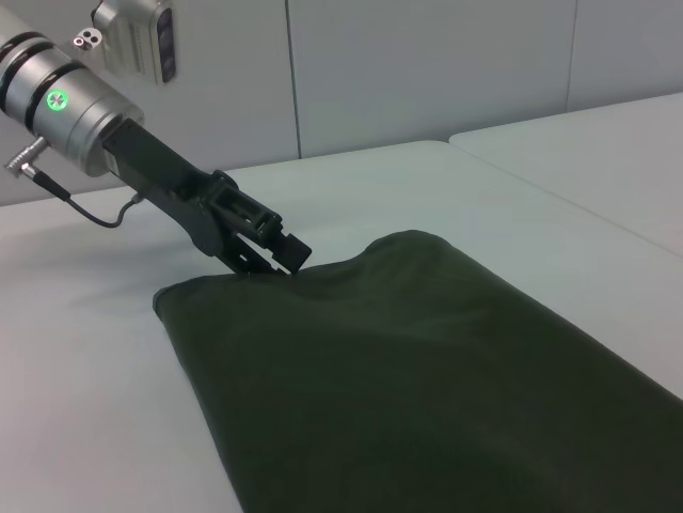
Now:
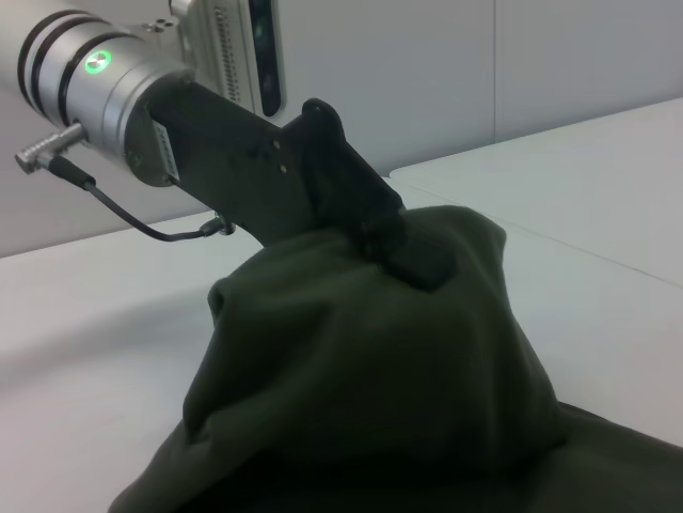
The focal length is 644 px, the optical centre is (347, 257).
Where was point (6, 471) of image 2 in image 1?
[37, 434]
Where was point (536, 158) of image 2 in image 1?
[610, 133]
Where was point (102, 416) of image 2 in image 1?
[137, 382]
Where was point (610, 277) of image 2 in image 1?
out of view
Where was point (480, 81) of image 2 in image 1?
[557, 45]
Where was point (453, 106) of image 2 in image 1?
[524, 70]
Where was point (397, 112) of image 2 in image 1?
[464, 73]
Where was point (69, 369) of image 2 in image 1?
[108, 327]
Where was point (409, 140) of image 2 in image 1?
[473, 104]
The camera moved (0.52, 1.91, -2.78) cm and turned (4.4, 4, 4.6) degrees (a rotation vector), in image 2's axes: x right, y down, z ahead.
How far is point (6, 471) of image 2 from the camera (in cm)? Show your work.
Match in image 1: (37, 434)
Lens distortion: small
Corrected for the turn = (37, 434) rotated by (-4.4, -4, -4.6) degrees = (-11, 524)
Parallax in y = 524 − 471 = 53 px
Pixels from centre = 524 − 257 = 267 px
Depth = (focal length × move down − pixels from centre × move ahead) / parallax = (644 × 1.91 − 267 × (-2.78)) / 53 = (1230.04 − (-742.26)) / 53 = 1972.3 / 53 = 37.2 cm
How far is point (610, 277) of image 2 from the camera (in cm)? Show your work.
Match in image 1: out of view, so can't triangulate
Depth by eye ≈ 50.8 cm
